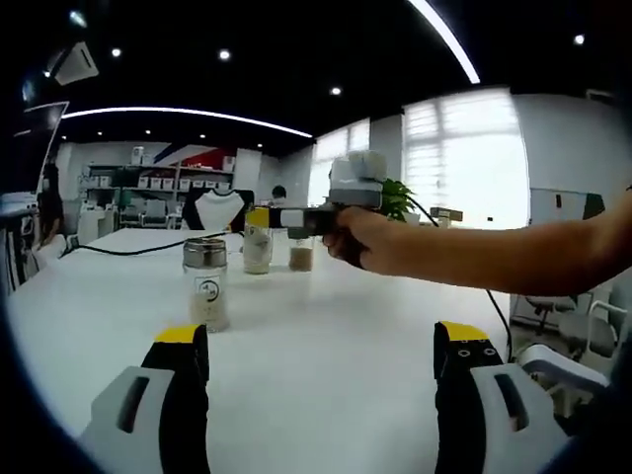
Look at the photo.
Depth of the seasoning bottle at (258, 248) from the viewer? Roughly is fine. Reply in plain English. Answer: It's roughly 369 millimeters from the lens.
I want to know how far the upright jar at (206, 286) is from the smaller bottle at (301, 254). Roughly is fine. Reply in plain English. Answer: Somewhere around 277 millimeters.
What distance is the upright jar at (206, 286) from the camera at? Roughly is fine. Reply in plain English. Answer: Estimated at 159 millimeters.
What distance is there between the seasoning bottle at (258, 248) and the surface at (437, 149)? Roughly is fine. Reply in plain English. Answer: Best guess: 2610 millimeters.
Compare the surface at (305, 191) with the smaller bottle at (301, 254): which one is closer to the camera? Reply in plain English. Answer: the smaller bottle at (301, 254)
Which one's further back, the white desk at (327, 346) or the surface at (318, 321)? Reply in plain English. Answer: The surface at (318, 321) lies farther out.
